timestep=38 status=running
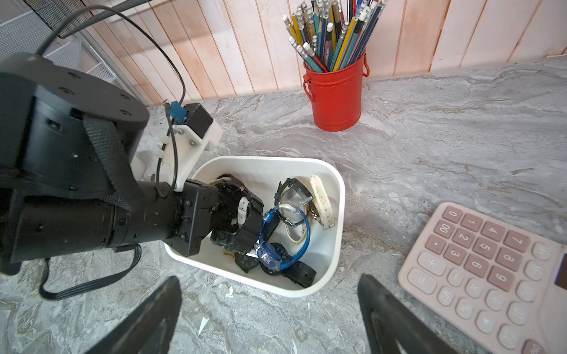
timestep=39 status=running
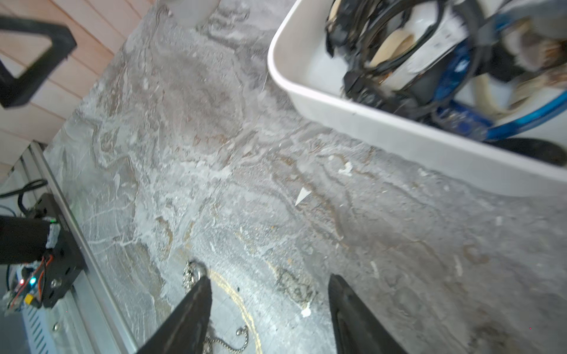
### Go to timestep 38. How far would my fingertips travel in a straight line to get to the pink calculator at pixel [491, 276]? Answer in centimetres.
24.0

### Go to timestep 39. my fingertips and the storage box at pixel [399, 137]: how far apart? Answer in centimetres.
12.2

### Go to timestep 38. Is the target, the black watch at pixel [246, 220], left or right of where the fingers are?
left

